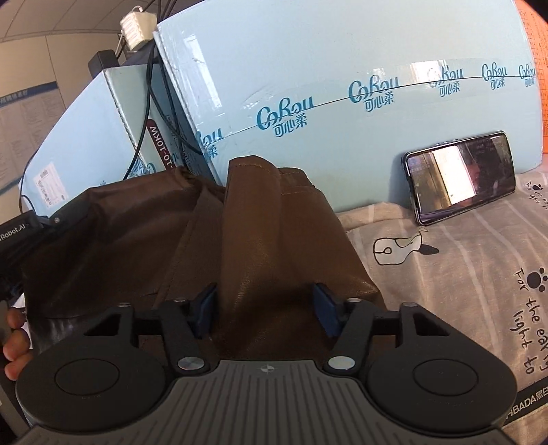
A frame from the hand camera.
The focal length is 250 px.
whats closer to the camera the point at <100, 361> or the grey printed sheet located at <462, 274>
Tell me briefly.
Answer:
The point at <100, 361> is closer to the camera.
Taking depth into account, what's the distance between the pale blue boxes located at <343, 68> and the phone located at <459, 178>? Tell me briefly.
Answer:
My estimate is 0.160 m.
Between the pale blue boxes located at <343, 68> and the point at <370, 183>, what's closest to the camera? Tell me briefly.
Answer:
The pale blue boxes located at <343, 68> is closer.
Farther one, the point at <472, 207> or the point at <337, 23>? Tell me briefly.
Answer:
The point at <472, 207>, by depth.
distance from camera to the point at <381, 287>? Tell me briefly.
Answer:
The depth is 0.168 m.
From the point at <289, 60>, how far is the grey printed sheet located at <462, 274>? Tell me briefly.
Answer:
0.223 m
